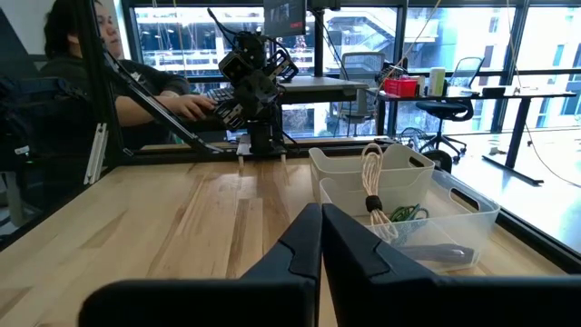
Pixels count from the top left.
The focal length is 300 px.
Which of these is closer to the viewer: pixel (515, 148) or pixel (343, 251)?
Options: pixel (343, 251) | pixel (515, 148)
pixel (343, 251)
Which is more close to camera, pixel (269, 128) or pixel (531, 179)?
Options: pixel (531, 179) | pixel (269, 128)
pixel (269, 128)
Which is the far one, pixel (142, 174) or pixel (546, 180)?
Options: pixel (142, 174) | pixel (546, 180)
pixel (546, 180)
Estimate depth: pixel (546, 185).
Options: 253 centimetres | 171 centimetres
253 centimetres
